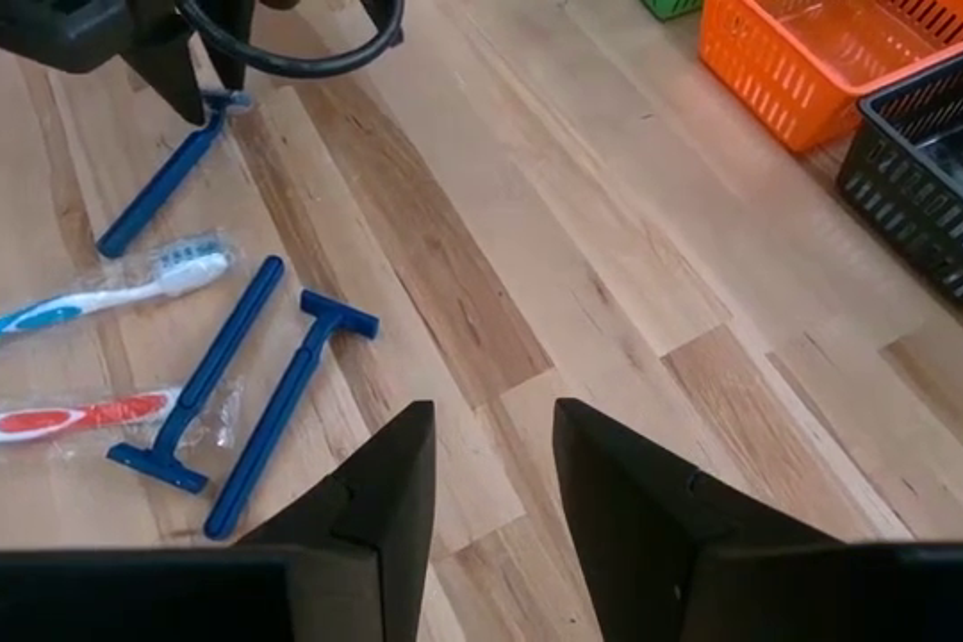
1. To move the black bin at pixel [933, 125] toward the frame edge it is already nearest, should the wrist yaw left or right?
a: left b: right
a
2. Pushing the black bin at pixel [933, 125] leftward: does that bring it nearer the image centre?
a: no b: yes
b
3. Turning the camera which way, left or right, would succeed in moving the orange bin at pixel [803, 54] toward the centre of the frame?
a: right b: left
a
